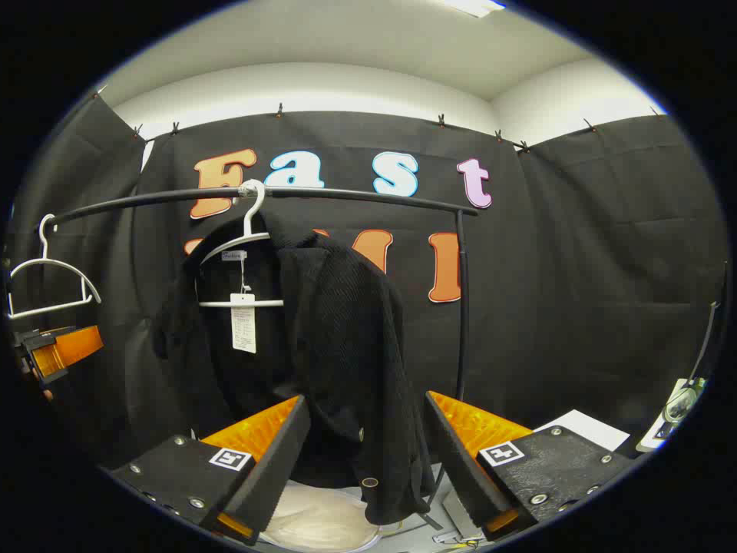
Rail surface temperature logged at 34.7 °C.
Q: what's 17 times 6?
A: 102
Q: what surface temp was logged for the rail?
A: The rail's surface temperature was logged at 34.7 °C.
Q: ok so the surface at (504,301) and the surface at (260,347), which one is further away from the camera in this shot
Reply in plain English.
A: The farther one is the surface at (504,301).
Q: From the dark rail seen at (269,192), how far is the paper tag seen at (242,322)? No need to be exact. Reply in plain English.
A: Around 0.22 m, point to point.
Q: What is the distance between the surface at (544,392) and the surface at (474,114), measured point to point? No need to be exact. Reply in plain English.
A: Around 2.16 m.
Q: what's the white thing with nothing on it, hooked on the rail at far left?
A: It's an empty clothes hanger.
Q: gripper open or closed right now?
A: Open, jaws apart
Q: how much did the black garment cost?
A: I can't tell its price from this photo.
